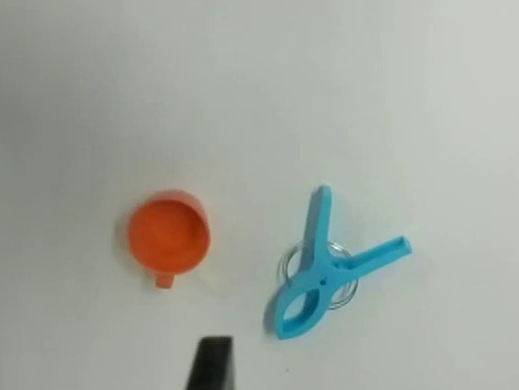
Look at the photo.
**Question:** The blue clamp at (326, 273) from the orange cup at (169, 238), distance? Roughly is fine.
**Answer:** 5 in

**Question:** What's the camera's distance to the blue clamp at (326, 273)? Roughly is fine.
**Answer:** 21 in

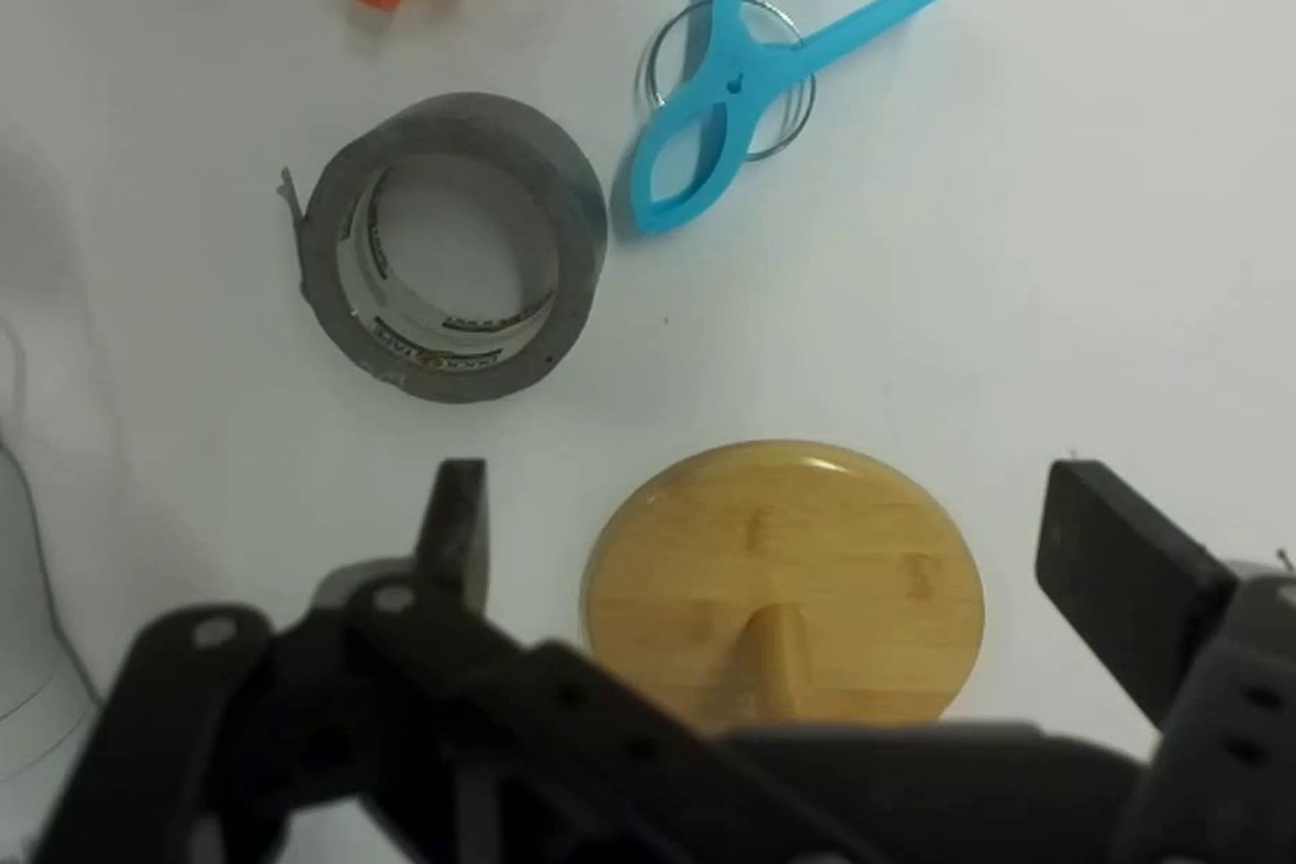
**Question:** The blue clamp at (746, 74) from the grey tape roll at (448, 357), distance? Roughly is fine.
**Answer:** 6 in

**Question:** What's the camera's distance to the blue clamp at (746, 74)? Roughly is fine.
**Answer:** 13 in

